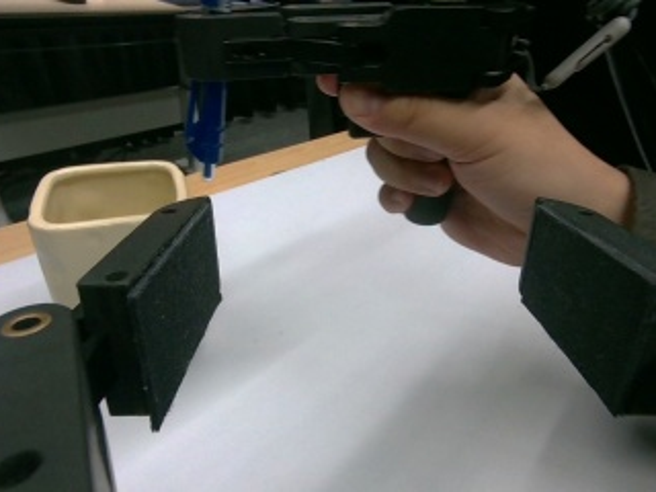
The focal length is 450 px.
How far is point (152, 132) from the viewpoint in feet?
7.200

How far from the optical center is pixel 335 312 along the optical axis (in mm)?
351

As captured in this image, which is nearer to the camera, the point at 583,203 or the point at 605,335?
the point at 605,335

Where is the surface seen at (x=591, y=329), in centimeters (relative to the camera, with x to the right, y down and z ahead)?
(5.2, 1.7, 8.6)

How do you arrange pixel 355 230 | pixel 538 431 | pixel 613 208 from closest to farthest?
pixel 613 208 < pixel 538 431 < pixel 355 230

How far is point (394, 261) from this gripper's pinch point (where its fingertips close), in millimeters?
313

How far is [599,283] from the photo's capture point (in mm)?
84

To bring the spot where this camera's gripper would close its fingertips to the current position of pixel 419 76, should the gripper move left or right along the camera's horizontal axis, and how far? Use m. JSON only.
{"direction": "right", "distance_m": 0.027}

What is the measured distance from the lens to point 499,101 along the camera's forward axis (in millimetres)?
185

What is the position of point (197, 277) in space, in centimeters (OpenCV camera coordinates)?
(-2.9, 0.7, 10.0)

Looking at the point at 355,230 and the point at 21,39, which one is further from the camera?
the point at 21,39

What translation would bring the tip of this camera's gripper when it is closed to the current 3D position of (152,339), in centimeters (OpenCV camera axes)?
(-3.9, 2.1, -2.8)

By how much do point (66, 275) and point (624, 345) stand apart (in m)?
0.259

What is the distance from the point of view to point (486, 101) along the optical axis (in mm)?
183

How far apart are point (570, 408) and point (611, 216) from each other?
5.94 inches

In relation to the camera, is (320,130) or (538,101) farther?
(320,130)

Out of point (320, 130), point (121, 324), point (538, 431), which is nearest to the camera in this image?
point (121, 324)

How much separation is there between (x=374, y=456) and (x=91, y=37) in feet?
6.807

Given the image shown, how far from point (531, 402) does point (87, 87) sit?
6.933 feet

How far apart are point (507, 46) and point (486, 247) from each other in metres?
0.099

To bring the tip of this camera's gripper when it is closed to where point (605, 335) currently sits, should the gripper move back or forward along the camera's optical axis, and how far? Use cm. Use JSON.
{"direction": "back", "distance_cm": 2.5}

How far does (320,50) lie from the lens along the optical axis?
0.548 ft

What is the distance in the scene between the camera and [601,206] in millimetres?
194

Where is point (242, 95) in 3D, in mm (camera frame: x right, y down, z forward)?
(-479, -852, 2529)

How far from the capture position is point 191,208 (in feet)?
0.341

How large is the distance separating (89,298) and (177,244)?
2.0 cm

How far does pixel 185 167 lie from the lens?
6.529 feet
